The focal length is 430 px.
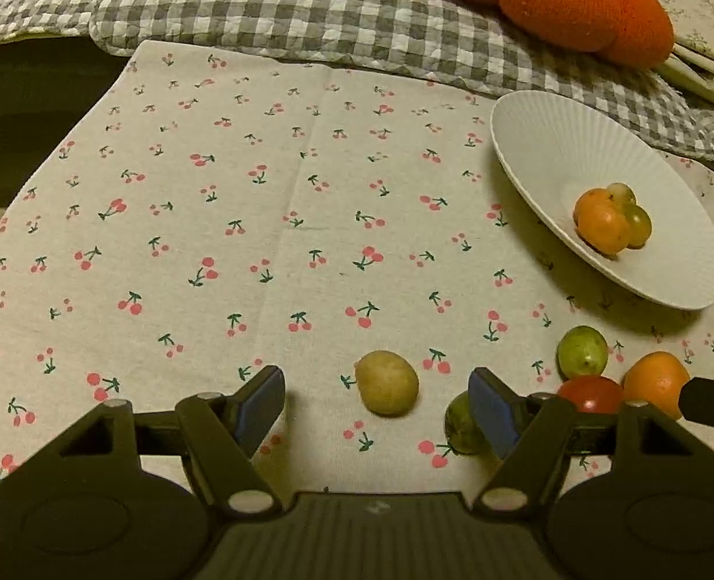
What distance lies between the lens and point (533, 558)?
0.154 ft

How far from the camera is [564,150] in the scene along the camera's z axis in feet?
0.979

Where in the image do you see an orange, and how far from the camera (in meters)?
(654, 382), 0.176 meters

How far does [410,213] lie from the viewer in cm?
25.6

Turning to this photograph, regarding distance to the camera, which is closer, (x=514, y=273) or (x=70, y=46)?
(x=514, y=273)

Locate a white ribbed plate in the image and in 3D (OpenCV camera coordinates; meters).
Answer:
(557,138), at (0.157, -0.119, 0.298)

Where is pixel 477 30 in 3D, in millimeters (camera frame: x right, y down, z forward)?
(113, -247, 345)

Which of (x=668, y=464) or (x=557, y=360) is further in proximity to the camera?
(x=557, y=360)

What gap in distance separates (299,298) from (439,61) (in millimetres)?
265

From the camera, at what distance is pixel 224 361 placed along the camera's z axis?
0.600 ft

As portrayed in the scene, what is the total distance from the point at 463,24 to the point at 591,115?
14.9cm

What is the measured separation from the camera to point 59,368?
164mm

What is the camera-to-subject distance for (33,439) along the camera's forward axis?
14.2 centimetres

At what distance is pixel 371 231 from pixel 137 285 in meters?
0.131

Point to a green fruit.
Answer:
(460,427)

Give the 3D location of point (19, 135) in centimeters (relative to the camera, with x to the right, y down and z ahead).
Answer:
(-45.5, -19.9, 41.5)

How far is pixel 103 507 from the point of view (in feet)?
0.176

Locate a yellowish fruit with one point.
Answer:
[385,382]

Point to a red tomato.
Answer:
(591, 394)

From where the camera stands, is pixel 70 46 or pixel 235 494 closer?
pixel 235 494

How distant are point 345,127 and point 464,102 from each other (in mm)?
125

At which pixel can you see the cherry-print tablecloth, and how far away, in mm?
[210,207], 232 mm

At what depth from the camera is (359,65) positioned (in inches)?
13.40
